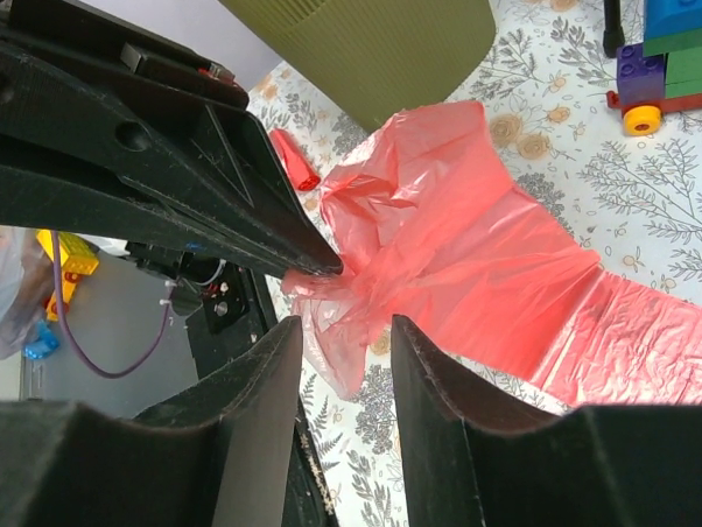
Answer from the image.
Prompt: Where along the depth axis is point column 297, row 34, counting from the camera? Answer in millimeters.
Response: ~402 millimeters

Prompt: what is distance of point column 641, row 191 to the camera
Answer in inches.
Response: ~15.3 inches

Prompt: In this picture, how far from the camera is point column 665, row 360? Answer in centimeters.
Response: ~34.1 centimeters

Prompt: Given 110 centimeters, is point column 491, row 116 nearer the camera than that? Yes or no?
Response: yes

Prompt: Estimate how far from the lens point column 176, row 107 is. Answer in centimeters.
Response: ~16.2 centimeters

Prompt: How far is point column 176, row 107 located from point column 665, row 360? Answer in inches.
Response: ~14.6 inches

